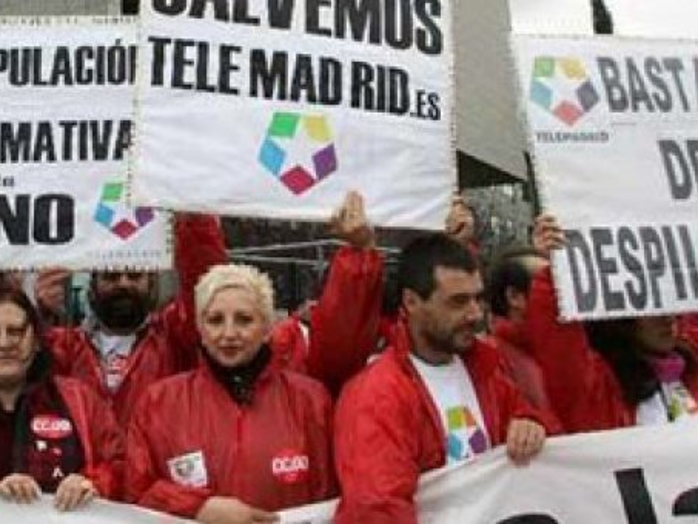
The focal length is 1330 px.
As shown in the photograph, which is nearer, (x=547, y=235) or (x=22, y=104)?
(x=547, y=235)

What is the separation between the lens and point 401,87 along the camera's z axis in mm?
4455

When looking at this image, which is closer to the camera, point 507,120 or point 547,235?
point 547,235

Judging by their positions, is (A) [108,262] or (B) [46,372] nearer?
(B) [46,372]

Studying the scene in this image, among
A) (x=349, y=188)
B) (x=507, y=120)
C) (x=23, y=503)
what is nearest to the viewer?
(x=23, y=503)

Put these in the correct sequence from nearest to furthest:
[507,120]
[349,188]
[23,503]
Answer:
[23,503]
[349,188]
[507,120]

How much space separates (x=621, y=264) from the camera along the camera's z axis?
13.6ft

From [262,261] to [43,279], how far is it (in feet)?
35.3

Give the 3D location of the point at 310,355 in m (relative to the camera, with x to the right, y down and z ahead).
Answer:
(-0.12, 0.29, 4.14)

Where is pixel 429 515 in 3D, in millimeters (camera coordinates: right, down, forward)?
(227, 719, 3764)

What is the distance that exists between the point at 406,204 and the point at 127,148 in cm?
114

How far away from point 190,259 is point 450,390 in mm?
1348

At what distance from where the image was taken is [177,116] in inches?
165

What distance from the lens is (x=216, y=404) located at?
3.69m

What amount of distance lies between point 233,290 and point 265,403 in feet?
1.09

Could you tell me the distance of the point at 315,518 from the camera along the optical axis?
3.65 metres

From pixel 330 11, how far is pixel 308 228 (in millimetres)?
14163

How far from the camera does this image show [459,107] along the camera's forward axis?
2727cm

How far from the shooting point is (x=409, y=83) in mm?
4478

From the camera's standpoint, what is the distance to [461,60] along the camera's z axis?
2694 centimetres

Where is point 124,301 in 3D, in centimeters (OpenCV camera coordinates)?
(-84, 15, 496)

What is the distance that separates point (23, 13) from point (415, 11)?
15.2m

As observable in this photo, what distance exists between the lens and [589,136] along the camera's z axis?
4307 millimetres
